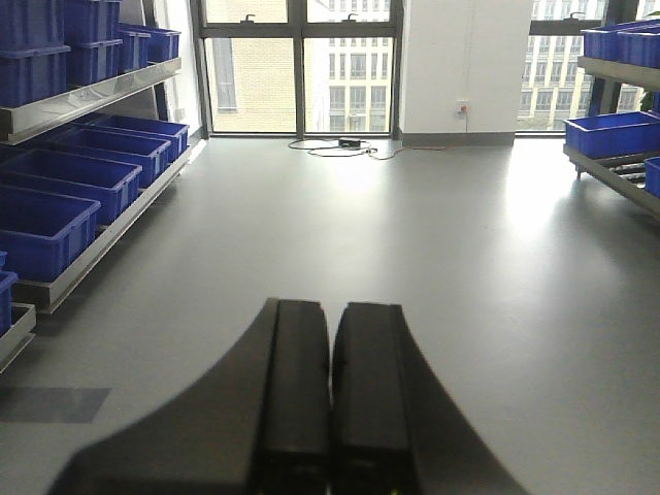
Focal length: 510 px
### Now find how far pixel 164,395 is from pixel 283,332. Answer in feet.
5 ft

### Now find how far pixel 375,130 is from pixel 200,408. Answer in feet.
14 ft

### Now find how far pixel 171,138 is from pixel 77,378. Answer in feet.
5 ft

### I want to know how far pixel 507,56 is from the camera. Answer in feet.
13 ft

